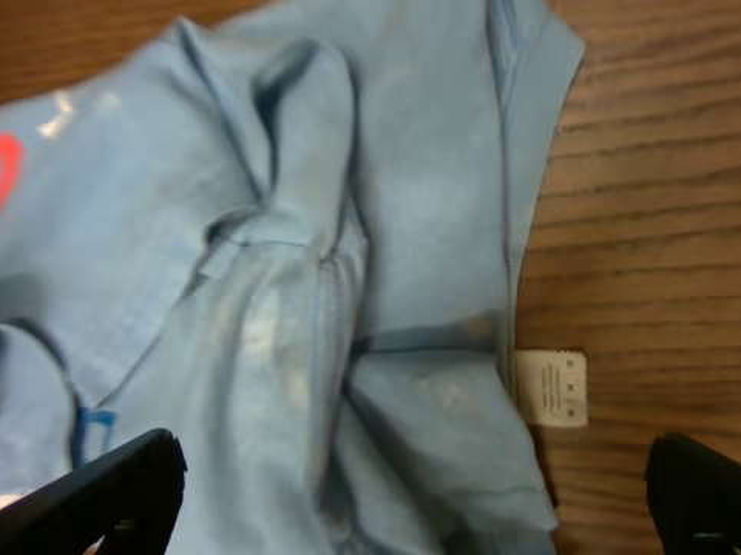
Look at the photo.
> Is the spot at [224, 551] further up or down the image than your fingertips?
In the image, the spot at [224, 551] appears further down.
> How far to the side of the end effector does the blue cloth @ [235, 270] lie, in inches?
For the blue cloth @ [235, 270]: 2.8 in left.
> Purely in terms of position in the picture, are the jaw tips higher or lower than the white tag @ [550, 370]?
The jaw tips are lower in the picture.
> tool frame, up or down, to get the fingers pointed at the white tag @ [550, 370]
It's down.
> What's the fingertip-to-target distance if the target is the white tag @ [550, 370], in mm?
I'd put it at 94 mm.
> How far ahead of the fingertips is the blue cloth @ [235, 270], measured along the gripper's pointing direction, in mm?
Approximately 109 mm.
